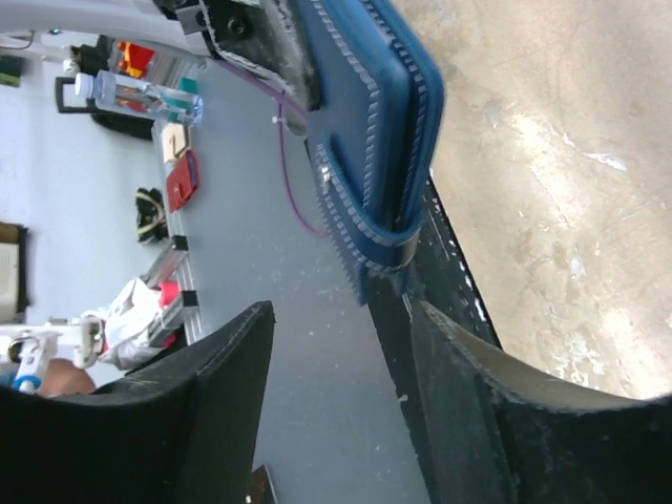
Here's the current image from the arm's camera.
Looking at this photo, would you say the spot at x=39, y=359 is nearer to the camera than the spot at x=114, y=132? Write 1 for yes and 0 for no.
1

Find out if the spot at x=488, y=146 is farther than 67 centimetres from the camera
Write 1 for yes and 0 for no.
0

the depth at the spot at x=463, y=354? Reply in plain English.
I'd say 9 centimetres.

What's the camera depth reading for the spot at x=333, y=340? Reply in plain English.
It's 44 centimetres away.

What's the spatial distance between the spot at x=39, y=359 and the spot at x=463, y=354? Reply in plain English.
My estimate is 94 centimetres.

The spot at x=611, y=410 or the spot at x=466, y=239: which one is nearer the camera? Reply in plain English.
It looks like the spot at x=611, y=410 is nearer.

Let me check the distance from the spot at x=114, y=132 to the spot at x=333, y=340. Reply in plain English.
About 276 centimetres apart.

